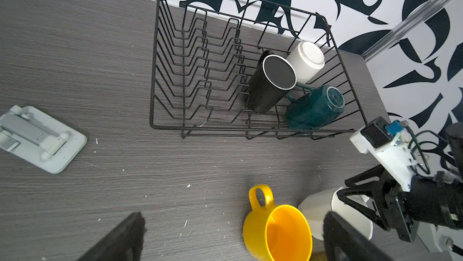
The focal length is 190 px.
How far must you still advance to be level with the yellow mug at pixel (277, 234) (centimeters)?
16.2 centimeters
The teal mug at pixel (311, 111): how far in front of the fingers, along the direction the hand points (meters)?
0.295 meters
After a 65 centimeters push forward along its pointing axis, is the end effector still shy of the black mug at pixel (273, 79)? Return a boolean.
False
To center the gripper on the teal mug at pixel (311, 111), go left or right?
Right
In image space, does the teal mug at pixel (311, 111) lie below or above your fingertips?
Above
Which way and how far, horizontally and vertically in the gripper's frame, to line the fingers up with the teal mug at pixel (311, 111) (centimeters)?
Right by 17.2 centimeters and down by 7.8 centimeters
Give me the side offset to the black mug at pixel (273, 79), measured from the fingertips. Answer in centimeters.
Right by 8.6 centimeters
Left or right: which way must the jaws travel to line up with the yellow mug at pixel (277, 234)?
Right
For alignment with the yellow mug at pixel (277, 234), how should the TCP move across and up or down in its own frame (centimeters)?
Right by 9.1 centimeters and down by 25.8 centimeters
